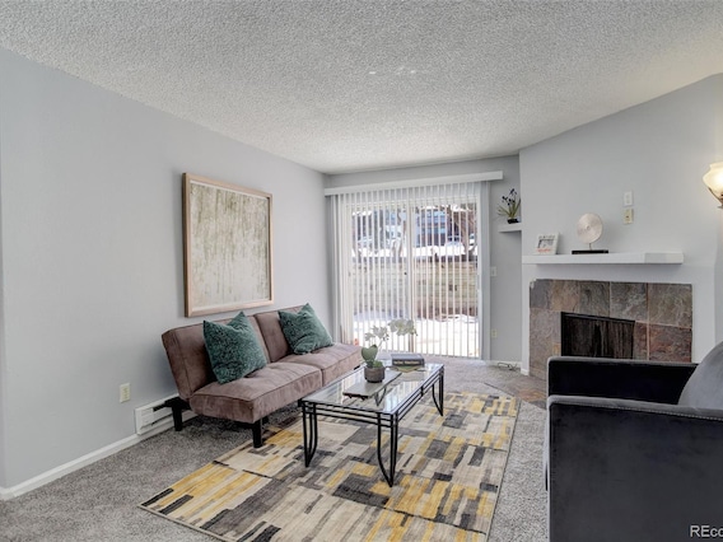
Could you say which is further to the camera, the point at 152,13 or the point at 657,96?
the point at 657,96

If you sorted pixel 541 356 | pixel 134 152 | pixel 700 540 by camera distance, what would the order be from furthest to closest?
pixel 541 356 > pixel 134 152 > pixel 700 540

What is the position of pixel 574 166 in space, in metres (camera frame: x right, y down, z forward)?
(2.00, -0.98, 3.67)

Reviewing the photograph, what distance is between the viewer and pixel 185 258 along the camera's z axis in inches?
126

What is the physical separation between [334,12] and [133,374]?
2.62m

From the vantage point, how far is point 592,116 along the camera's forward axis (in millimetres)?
3359

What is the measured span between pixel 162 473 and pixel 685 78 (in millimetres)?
4244

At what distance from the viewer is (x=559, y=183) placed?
3.81 m

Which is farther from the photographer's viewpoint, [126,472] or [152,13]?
[126,472]

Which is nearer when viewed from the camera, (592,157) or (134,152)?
(134,152)

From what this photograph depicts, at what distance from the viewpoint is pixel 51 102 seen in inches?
93.6

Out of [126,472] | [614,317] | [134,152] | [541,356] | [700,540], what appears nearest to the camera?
[700,540]

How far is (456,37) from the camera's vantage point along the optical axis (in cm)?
211

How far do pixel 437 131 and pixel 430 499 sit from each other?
2.96 metres

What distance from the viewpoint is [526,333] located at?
13.9 ft

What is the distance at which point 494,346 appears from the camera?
4625 mm

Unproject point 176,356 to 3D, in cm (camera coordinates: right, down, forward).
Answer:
(-132, 61, 283)

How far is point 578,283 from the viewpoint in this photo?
3.68m

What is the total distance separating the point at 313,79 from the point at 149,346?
2.23 m

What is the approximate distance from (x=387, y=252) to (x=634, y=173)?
108 inches

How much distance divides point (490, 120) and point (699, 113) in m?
1.43

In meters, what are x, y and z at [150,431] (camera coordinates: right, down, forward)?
(-1.53, 1.17, 2.87)

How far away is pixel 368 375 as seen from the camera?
265 centimetres
